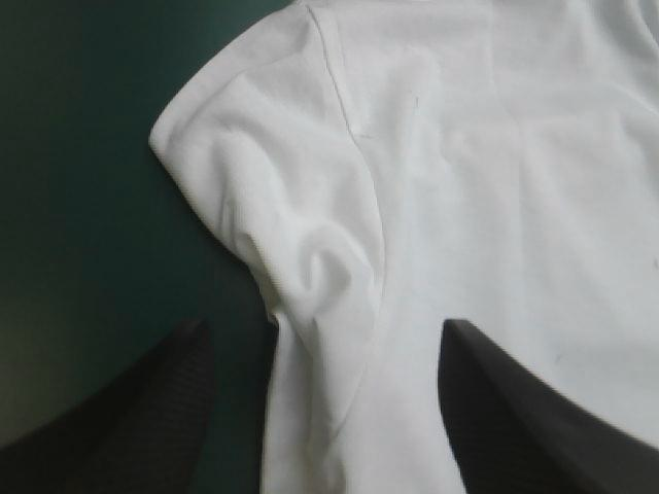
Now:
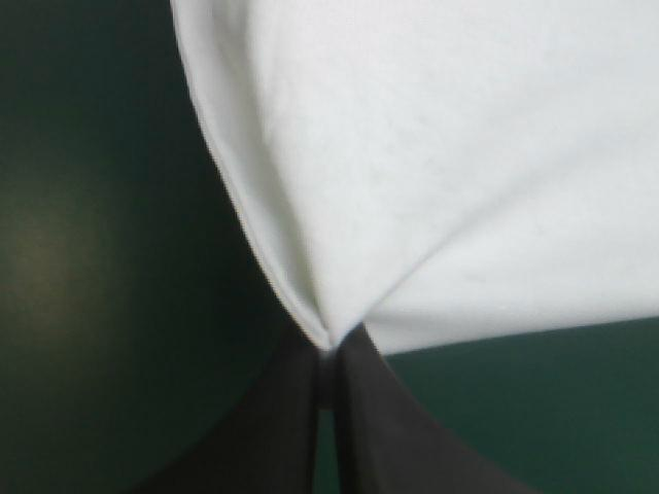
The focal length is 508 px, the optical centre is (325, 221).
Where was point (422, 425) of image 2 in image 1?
on the gripper
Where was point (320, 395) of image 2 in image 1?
on the gripper
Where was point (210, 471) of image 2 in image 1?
on the gripper
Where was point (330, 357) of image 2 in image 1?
on the gripper
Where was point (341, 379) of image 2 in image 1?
on the gripper
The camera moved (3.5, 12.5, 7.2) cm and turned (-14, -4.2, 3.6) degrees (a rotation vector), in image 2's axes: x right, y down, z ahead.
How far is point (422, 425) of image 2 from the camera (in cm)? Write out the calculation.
Match in image 1: it moves with the camera, so can't triangulate
Estimated depth ≈ 7.5 cm
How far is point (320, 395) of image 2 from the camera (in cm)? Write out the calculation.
Match in image 1: it moves with the camera, so can't triangulate
Estimated depth ≈ 10.5 cm
